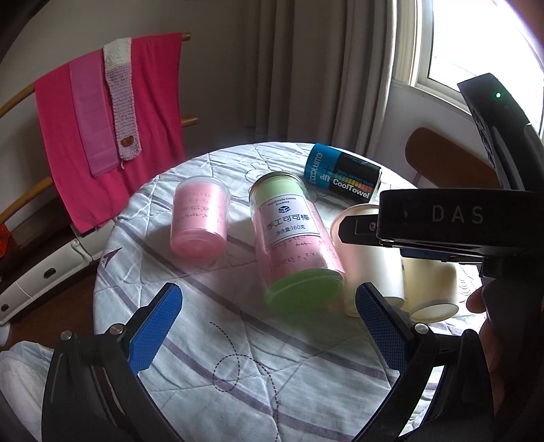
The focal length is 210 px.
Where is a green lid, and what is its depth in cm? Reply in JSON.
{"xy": [308, 289], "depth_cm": 13.9}
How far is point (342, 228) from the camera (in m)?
0.132
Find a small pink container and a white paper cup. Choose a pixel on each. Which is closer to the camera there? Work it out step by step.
Small pink container: at (201, 198), depth ≈ 19.3 cm
White paper cup: at (378, 266), depth ≈ 14.1 cm
Comparison: 14.1 < 19.3
Closer: white paper cup
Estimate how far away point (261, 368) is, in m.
0.131
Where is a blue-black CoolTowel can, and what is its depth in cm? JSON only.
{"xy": [339, 171], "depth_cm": 27.0}
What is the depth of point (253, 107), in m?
1.137
